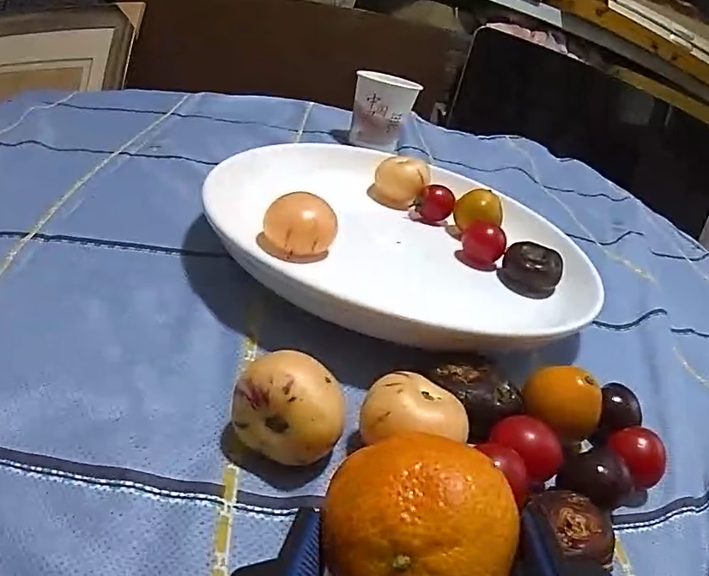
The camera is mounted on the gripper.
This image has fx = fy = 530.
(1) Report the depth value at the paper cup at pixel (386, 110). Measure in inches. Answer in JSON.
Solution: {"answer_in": 21.4}
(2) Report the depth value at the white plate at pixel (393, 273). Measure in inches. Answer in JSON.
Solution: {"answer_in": 12.4}
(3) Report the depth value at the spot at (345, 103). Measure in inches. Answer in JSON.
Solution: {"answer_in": 53.8}
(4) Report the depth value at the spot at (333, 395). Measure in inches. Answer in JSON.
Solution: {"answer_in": 7.0}
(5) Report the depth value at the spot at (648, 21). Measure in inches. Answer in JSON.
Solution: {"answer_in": 50.3}
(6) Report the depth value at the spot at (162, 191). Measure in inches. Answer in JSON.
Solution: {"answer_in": 14.6}
